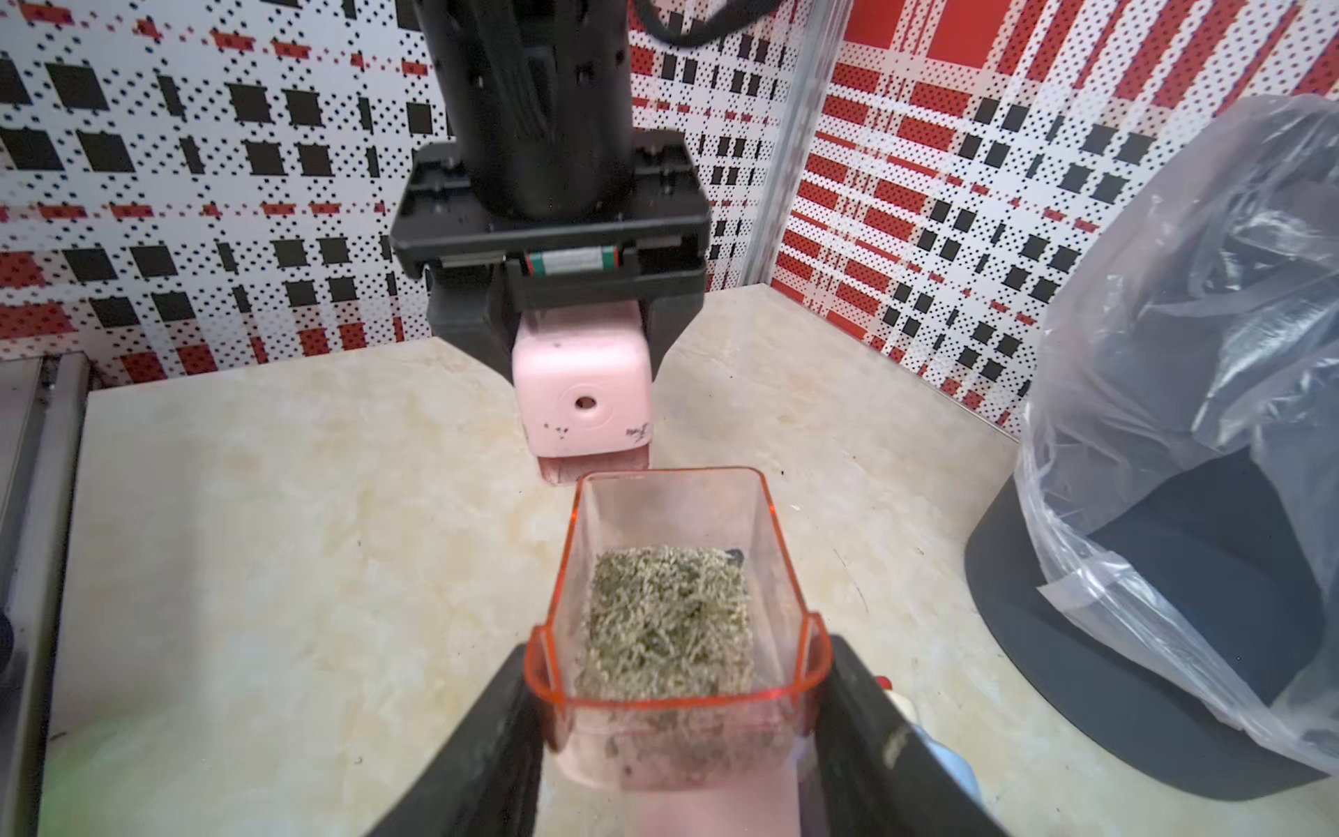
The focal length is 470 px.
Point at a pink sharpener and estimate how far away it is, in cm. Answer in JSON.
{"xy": [579, 356], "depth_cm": 17.8}
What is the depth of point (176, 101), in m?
0.308
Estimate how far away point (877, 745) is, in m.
0.067
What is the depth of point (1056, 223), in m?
0.504
